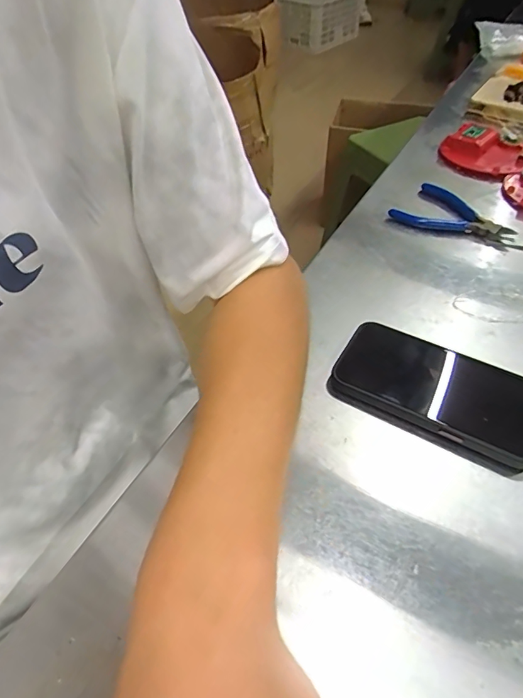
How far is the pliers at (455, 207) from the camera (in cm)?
51.3
